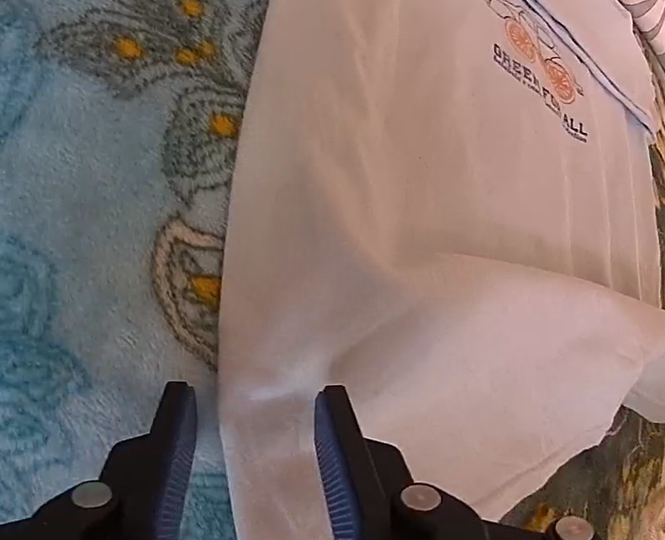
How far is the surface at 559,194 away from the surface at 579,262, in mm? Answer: 34 mm
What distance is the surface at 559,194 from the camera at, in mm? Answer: 234 mm
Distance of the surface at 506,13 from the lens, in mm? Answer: 245 mm
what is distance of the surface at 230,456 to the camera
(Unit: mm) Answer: 122 mm
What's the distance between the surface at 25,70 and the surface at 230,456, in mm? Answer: 109 mm
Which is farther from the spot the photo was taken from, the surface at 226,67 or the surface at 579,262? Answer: the surface at 579,262
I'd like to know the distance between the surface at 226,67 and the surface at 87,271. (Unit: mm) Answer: 70 mm
